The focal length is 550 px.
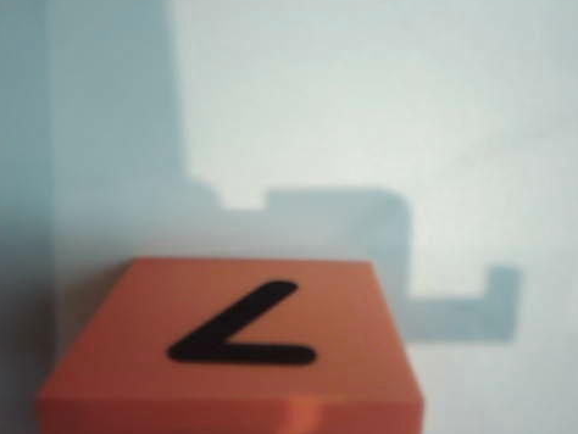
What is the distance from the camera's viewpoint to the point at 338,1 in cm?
10.5

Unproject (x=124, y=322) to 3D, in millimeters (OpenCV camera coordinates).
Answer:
(-26, 17, 87)

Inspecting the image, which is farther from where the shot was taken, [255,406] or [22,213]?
[22,213]

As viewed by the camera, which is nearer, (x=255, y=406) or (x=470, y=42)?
(x=255, y=406)

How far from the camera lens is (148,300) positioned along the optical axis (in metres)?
0.096

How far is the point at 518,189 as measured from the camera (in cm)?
11.6

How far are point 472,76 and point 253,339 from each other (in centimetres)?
6.7

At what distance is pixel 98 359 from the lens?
0.076 meters

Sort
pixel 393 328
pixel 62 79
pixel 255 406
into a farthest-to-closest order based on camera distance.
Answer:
pixel 62 79
pixel 393 328
pixel 255 406

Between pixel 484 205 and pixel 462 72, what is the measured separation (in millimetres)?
28

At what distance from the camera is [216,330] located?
0.279 ft

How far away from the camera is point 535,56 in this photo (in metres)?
0.108

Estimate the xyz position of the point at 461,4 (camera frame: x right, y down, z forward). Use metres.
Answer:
(0.032, -0.040, 0.106)

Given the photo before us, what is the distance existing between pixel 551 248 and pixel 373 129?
0.156 feet

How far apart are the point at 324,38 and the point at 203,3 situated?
24 mm

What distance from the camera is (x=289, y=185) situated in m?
0.115

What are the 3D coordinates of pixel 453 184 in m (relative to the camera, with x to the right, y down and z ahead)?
(0.034, -0.007, 0.115)

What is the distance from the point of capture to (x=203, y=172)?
11.4cm

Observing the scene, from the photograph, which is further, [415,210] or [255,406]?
[415,210]

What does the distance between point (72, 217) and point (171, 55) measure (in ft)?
0.130

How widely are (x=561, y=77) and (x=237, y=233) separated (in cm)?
7.2

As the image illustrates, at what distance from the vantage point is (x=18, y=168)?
4.49 inches

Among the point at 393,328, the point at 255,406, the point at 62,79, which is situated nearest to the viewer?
the point at 255,406
